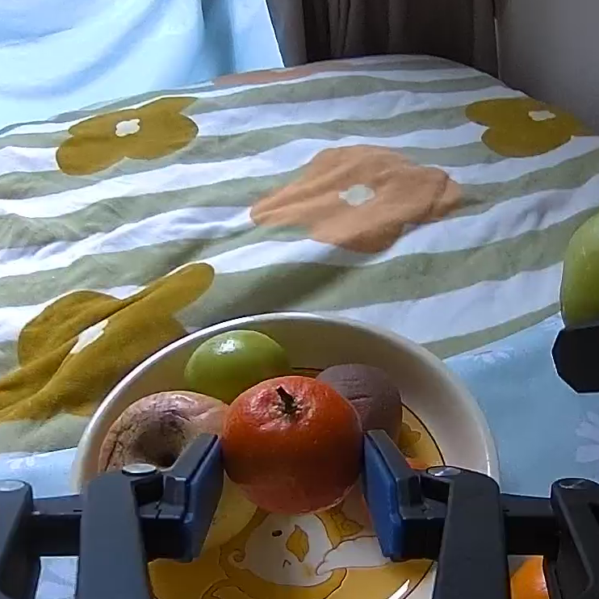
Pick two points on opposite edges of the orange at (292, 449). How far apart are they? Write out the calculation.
Actual size ≈ 3.4 cm
Opposite edges: (292, 376), (292, 513)
Size in the image = 513 - 376 = 137 px
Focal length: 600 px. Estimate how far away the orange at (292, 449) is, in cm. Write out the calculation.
Distance = focal length * actual size / size in the image = 600 * 3.4 / 137 = 14.9 cm
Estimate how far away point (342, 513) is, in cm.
27.6
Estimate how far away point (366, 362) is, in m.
0.328
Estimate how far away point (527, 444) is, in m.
0.302
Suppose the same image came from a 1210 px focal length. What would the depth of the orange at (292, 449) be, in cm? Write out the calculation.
Distance = focal length * actual size / size in the image = 1210 * 3.4 / 137 = 30.0 cm
